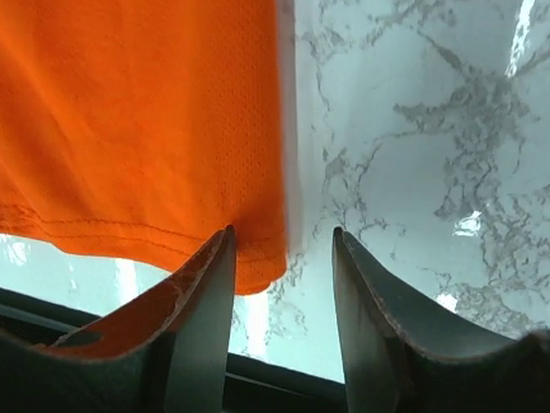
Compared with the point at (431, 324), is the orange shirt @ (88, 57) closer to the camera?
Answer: no
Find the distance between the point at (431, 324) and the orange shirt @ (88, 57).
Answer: distance from the point at (431, 324) to the orange shirt @ (88, 57) is roughly 0.132 m
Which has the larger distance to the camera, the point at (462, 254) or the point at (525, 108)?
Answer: Out of the point at (462, 254) and the point at (525, 108), the one further from the camera is the point at (462, 254).
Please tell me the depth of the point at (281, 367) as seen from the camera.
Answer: The estimated depth of the point at (281, 367) from the camera is 0.203 m.
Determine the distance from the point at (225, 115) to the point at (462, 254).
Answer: The direct distance between the point at (225, 115) and the point at (462, 254) works out to 0.084 m.
